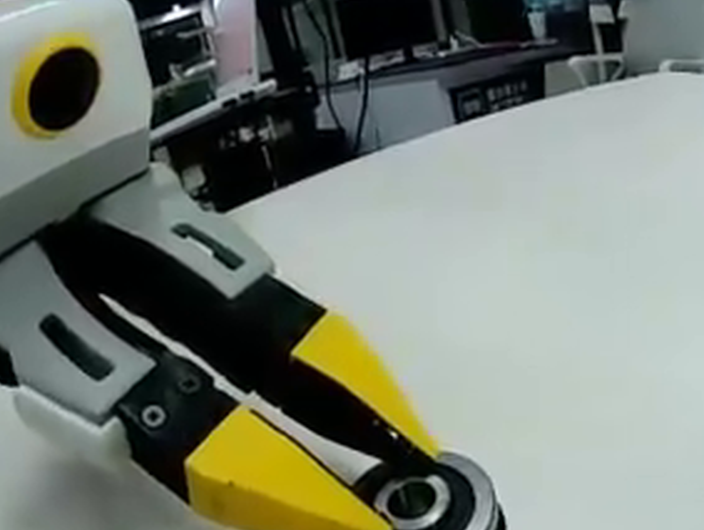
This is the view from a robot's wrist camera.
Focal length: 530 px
The camera sees the spot at pixel column 513, row 518 at a depth of 5.0 inches.
The image puts the spot at pixel column 294, row 260 at a depth of 14.2 inches.
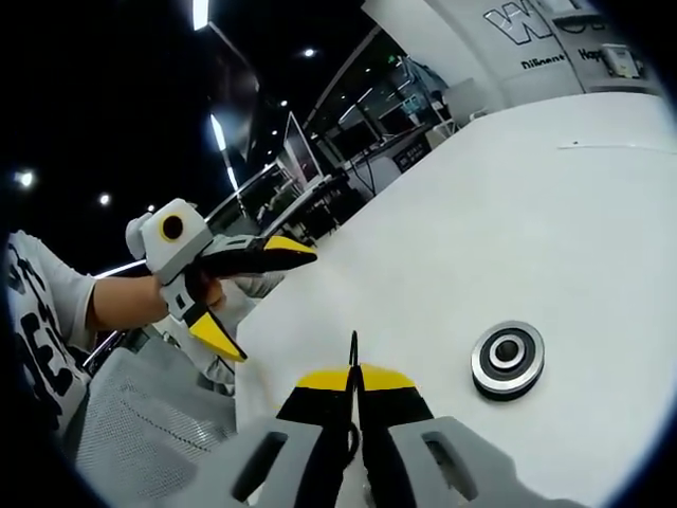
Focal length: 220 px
The camera sees the spot at pixel column 188, row 414 at a depth of 6.7 inches.
The image puts the spot at pixel column 486, row 103 at a depth of 55.0 inches.
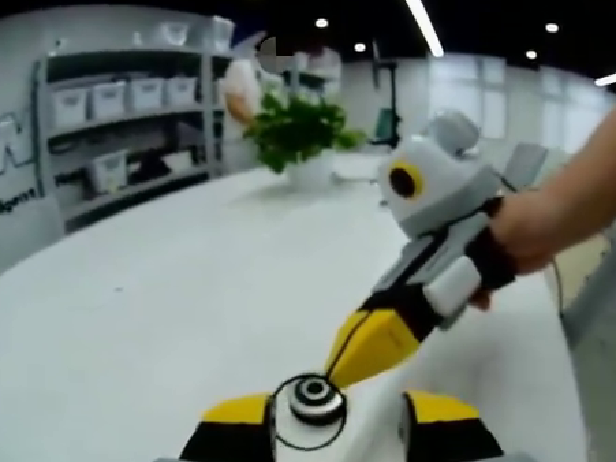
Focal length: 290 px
The camera sees the spot at pixel column 156, row 160 at a depth of 87.6 inches.
The image puts the spot at pixel column 399, row 438 at a depth of 6.1 inches.
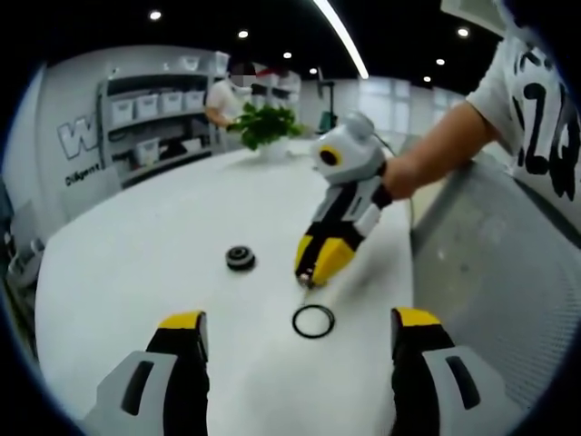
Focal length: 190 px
The camera sees the spot at pixel column 348, row 96 at a depth of 173.9 inches.
The image puts the spot at pixel column 302, row 380 at a depth of 5.2 inches.
